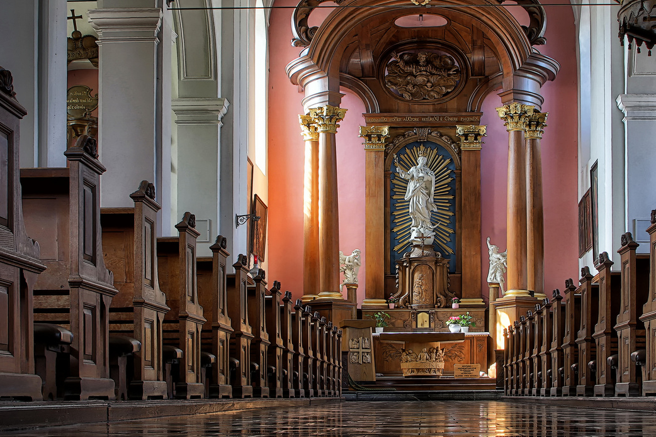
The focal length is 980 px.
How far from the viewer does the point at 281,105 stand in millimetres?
18174

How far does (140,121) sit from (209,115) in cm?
378

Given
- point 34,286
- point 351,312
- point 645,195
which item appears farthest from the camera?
point 351,312

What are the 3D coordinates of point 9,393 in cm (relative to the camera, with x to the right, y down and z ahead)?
(-128, 71, 406)

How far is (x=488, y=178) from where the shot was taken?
17.6m

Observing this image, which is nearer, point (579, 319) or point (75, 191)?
point (75, 191)

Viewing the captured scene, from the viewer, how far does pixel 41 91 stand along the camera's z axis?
24.9 ft

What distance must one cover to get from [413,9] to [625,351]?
999cm

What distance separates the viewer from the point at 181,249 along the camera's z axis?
22.3ft

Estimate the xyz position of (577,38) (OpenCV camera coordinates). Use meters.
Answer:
(4.50, -3.26, 17.49)

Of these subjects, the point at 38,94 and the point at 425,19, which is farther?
the point at 425,19

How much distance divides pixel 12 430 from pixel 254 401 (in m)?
3.83

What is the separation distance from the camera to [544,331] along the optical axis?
32.9 ft

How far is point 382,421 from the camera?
3.90 meters

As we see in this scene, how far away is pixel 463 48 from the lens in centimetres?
1720

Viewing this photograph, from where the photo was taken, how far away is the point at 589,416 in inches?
165

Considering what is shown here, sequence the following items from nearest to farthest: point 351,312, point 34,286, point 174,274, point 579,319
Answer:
point 34,286
point 174,274
point 579,319
point 351,312

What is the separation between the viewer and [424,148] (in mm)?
17310

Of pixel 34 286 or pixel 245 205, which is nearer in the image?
pixel 34 286

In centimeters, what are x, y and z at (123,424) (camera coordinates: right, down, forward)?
(-79, 80, 386)

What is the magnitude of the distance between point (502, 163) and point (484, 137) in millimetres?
580

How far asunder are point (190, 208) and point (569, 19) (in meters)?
8.07

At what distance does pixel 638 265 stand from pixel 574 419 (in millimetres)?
3815
